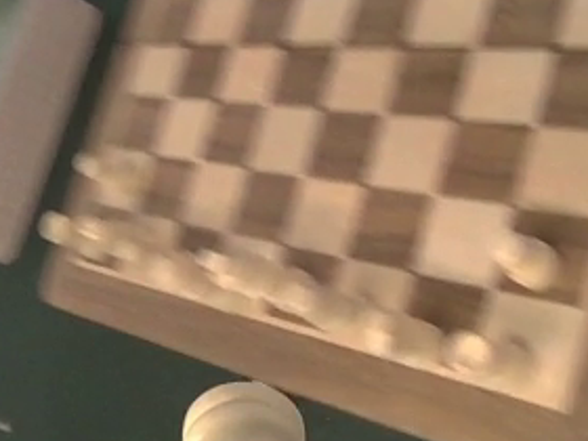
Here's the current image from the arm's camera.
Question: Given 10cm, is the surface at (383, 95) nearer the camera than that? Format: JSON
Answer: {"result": false}

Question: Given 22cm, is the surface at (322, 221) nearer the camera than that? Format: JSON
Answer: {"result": false}

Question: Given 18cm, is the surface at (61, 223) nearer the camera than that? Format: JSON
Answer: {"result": false}

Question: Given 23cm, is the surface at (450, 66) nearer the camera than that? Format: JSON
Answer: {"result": false}

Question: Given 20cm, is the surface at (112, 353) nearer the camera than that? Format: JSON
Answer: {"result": false}

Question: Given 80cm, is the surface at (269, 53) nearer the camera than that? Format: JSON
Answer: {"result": true}

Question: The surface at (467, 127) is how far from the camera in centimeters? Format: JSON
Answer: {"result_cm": 30.8}

